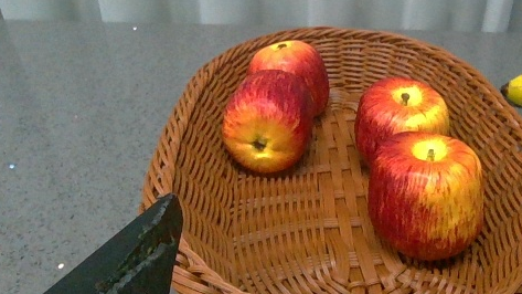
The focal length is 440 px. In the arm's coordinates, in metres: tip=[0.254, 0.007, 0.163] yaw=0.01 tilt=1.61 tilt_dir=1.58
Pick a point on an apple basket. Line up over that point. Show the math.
Apple basket: pixel (298, 223)
Where the gripper would land: below the picture
Error right in the picture ≈ -0.020 m
Error up in the picture ≈ 0.140 m
Picture right, in the arm's axes = (cos(yaw), sin(yaw)) = (cos(0.01), sin(0.01)) = (1.000, 0.010)
Picture up, in the arm's axes = (-sin(yaw), cos(yaw)) = (-0.010, 1.000)
Move = error right × picture right + error up × picture up = -0.020 × (1.000, 0.010) + 0.140 × (-0.010, 1.000) = (-0.021, 0.140) m
New position = tip + move = (0.254, 0.007) + (-0.021, 0.140) = (0.233, 0.147) m
Distance to move = √((-0.021)² + 0.140²) = 0.142 m
Lined up before moving (within 0.02 m)? 0.142 ≥ 0.02, so no
